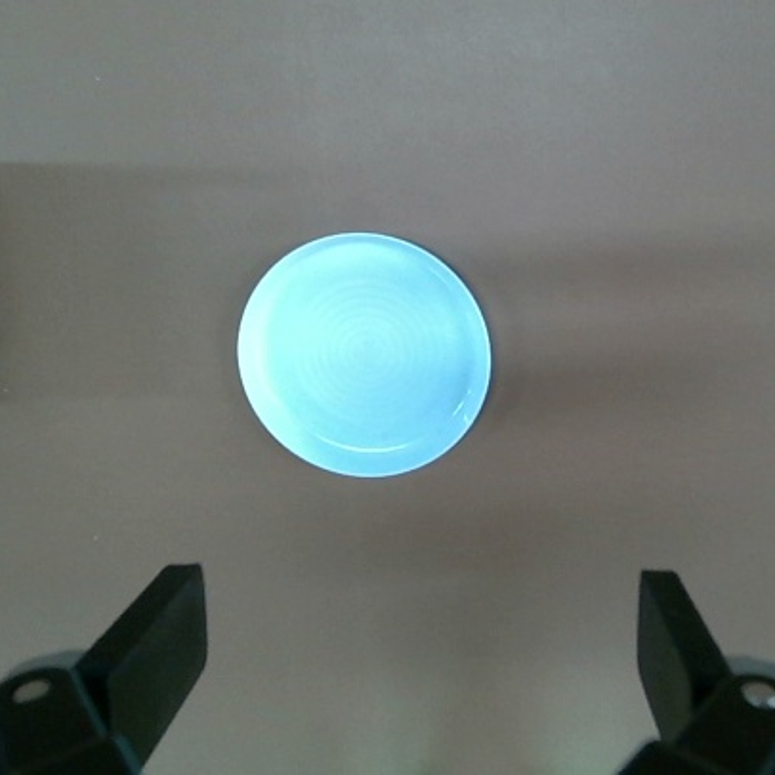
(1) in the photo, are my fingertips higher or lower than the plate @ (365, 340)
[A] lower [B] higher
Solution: A
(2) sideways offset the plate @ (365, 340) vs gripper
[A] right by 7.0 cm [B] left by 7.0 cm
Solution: B
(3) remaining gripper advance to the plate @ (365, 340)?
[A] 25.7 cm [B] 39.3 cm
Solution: B
